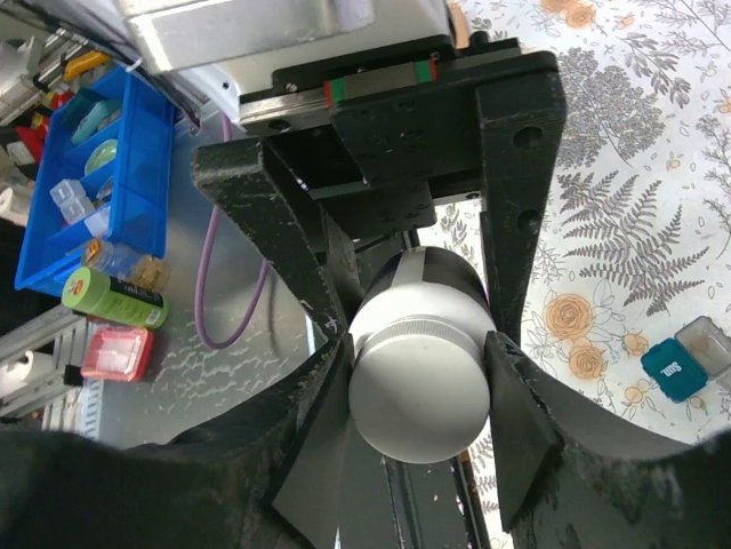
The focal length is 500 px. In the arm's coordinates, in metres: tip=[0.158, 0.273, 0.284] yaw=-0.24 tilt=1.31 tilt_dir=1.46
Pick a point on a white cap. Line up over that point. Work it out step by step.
White cap: pixel (419, 386)
Spot straight below the gripper: (420, 340)
Error right in the picture ≈ 0.006 m
Error up in the picture ≈ -0.016 m
Picture right, in the arm's axes = (cos(yaw), sin(yaw)) = (cos(-0.24), sin(-0.24)) = (0.971, -0.238)
Picture up, in the arm's axes = (-sin(yaw), cos(yaw)) = (0.238, 0.971)
Move = error right * picture right + error up * picture up = 0.006 * (0.971, -0.238) + (-0.016) * (0.238, 0.971) = (0.002, -0.017) m
Goal = tip + move = (0.158, 0.273) + (0.002, -0.017) = (0.160, 0.256) m
Length of the move = sqrt(0.002^2 + (-0.017)^2) = 0.017 m
Lined up before moving (within 0.02 m)? 0.017 < 0.02, so yes
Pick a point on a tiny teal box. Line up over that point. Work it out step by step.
Tiny teal box: pixel (672, 366)
Spot straight below the gripper: (420, 340)
Error right in the picture ≈ 0.068 m
Error up in the picture ≈ 0.039 m (as if seen from straight overhead; perspective puts the point's pixel below the landing spot)
Picture right, in the arm's axes = (cos(yaw), sin(yaw)) = (cos(-0.24), sin(-0.24)) = (0.971, -0.238)
Picture up, in the arm's axes = (-sin(yaw), cos(yaw)) = (0.238, 0.971)
Move = error right * picture right + error up * picture up = 0.068 * (0.971, -0.238) + 0.039 * (0.238, 0.971) = (0.075, 0.022) m
Goal = tip + move = (0.158, 0.273) + (0.075, 0.022) = (0.233, 0.295) m
Length of the move = sqrt(0.075^2 + 0.022^2) = 0.078 m
Lined up before moving (within 0.02 m)? 0.078 >= 0.02, so no
